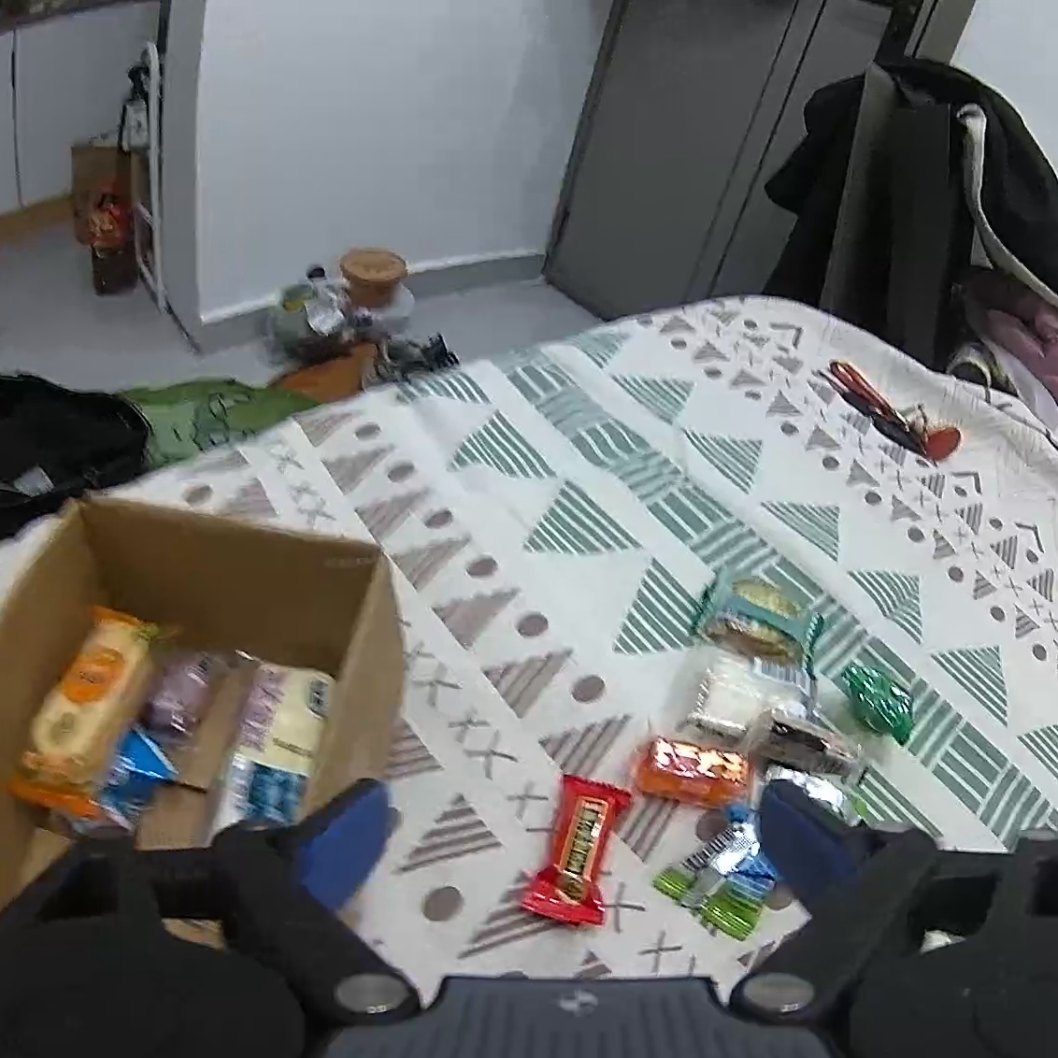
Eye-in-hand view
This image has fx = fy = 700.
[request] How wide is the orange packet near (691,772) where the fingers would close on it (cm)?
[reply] I'd say 2.8 cm.
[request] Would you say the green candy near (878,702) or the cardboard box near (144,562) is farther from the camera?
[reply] the green candy
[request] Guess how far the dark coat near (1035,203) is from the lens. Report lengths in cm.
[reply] About 60.7 cm.
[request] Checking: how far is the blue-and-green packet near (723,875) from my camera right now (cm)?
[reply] The camera is 27.9 cm from the blue-and-green packet near (723,875).
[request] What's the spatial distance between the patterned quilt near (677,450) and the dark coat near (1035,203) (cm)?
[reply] approx 64.9 cm
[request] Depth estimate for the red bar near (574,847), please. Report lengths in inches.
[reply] I'd say 11.2 in.
